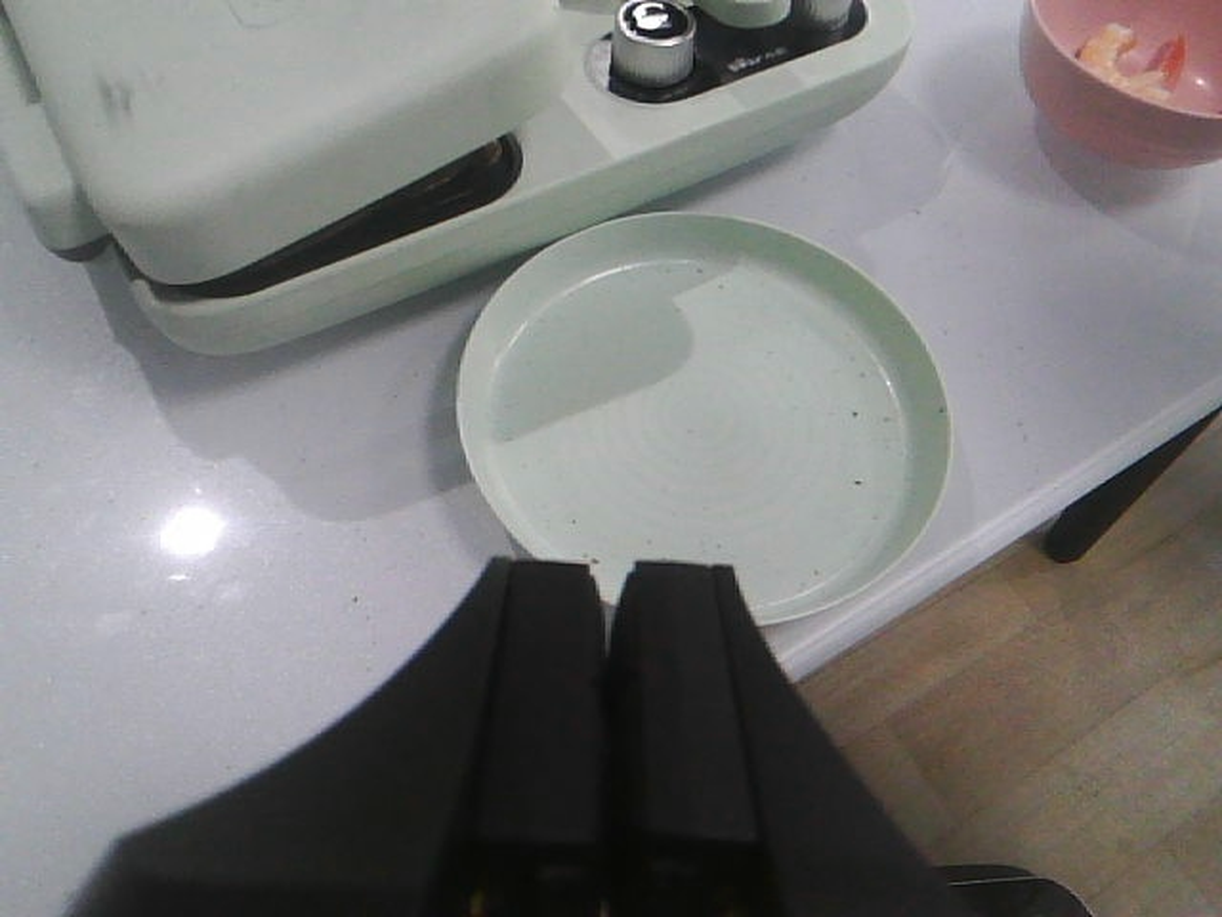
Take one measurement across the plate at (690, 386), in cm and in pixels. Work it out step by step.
Physical size ≈ 18.3 cm
Opposite edges: (460, 383), (948, 446)
Size in pixels = sqrt((948 - 460)^2 + (446 - 383)^2) = 492 px
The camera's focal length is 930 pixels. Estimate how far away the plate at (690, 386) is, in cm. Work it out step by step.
Distance = focal length * physical size / size in pixels = 930 * 18.3 / 492 = 34.6 cm
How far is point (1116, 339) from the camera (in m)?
0.403
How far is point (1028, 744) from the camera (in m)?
1.078
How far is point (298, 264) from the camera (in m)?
0.323
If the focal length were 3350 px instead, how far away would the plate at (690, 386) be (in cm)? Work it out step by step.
Distance = focal length * physical size / size in pixels = 3350 * 18.3 / 492 = 124.6 cm
